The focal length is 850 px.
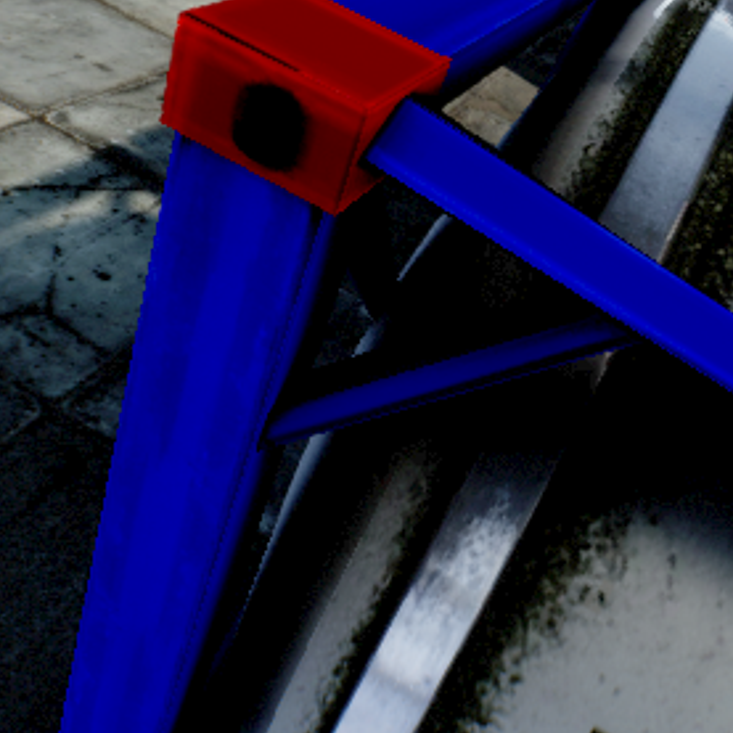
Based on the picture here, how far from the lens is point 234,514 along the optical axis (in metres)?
1.26

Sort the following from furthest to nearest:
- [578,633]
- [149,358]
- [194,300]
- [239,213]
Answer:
[578,633] > [149,358] > [194,300] > [239,213]

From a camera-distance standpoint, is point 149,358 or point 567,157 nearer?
point 149,358

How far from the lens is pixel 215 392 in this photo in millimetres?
1123

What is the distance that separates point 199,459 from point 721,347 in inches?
27.1

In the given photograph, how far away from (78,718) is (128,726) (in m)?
0.13

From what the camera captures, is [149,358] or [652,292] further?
[149,358]

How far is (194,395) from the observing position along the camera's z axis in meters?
1.14

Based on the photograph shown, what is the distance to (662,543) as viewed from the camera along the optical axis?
1.27 meters

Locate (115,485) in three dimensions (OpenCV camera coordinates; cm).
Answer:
(-35, 16, 132)

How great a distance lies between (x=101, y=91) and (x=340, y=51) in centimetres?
631

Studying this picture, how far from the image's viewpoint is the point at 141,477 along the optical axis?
128 centimetres

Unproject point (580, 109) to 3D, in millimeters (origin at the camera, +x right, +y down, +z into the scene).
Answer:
(396, -474, 1464)

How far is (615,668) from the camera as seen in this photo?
132 cm

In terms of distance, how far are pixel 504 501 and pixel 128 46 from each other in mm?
7008

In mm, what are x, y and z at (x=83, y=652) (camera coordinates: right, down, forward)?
(-463, 458, 1606)

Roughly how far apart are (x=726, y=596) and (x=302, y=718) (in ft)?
2.36

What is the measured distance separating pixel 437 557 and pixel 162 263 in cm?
63

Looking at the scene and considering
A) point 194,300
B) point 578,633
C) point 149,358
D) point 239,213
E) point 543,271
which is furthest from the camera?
point 578,633

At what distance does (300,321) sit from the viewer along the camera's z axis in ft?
3.42

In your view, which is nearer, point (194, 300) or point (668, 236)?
point (194, 300)

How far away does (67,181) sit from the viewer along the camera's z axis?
5.64 meters

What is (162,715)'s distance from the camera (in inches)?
62.8
